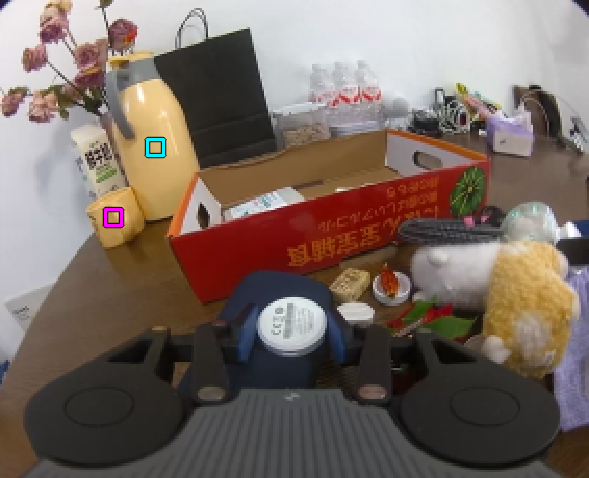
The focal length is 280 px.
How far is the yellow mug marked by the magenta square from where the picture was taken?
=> 372 mm
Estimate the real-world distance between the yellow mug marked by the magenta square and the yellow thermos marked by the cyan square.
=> 133 mm
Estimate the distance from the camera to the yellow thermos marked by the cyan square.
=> 396 mm
